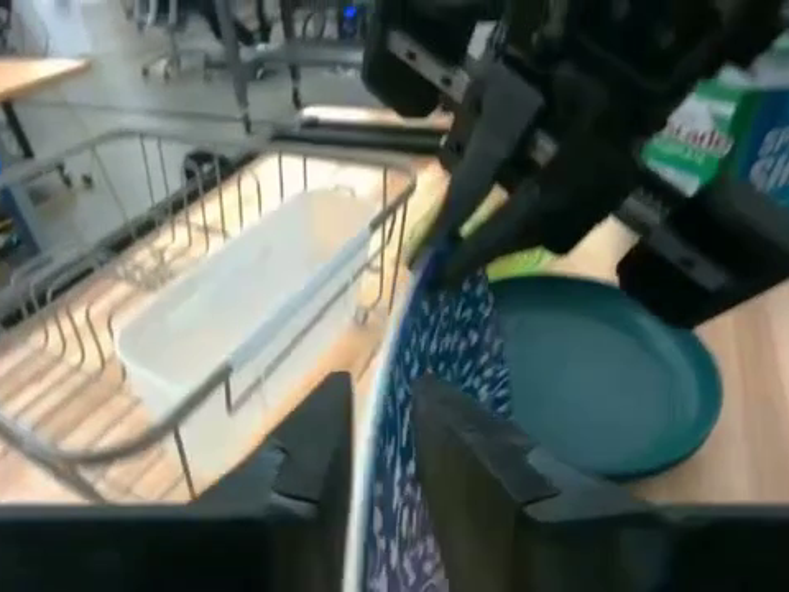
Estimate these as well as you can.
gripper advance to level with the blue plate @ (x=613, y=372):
0.256 m
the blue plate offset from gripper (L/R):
Right: 0.196 m
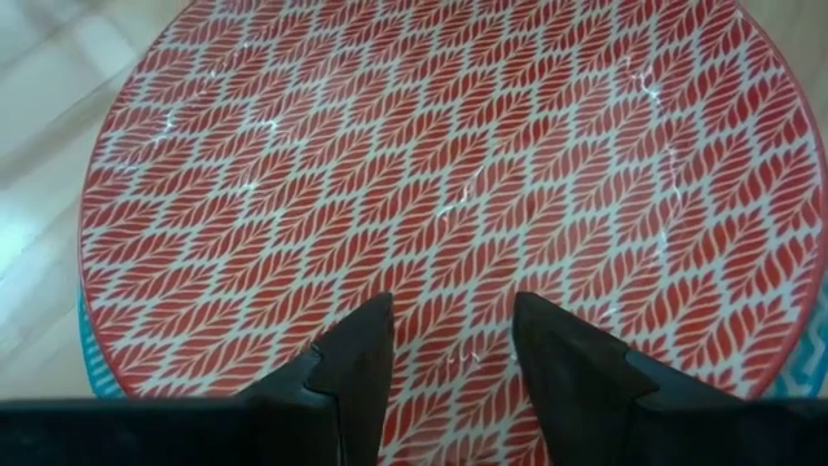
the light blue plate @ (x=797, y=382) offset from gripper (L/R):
Right: 0.086 m
